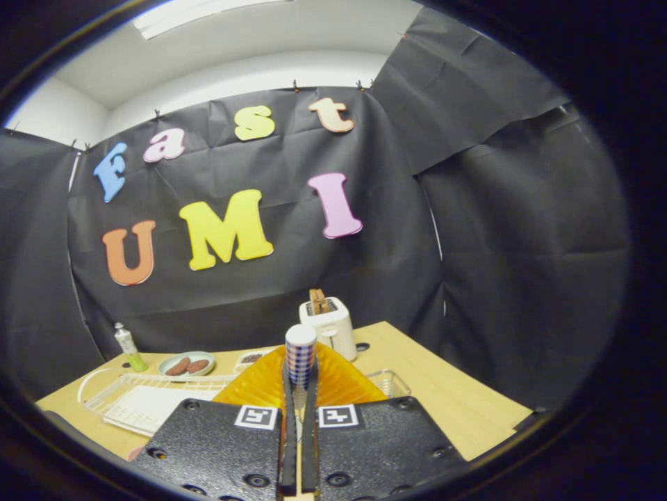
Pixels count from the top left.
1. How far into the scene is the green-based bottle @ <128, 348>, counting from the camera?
approximately 408 mm
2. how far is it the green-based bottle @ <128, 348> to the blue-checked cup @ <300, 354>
approximately 765 mm
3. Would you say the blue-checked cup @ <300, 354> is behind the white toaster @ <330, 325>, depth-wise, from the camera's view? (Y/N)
N
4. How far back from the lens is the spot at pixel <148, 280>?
approximately 685 mm
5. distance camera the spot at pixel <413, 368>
approximately 428 mm
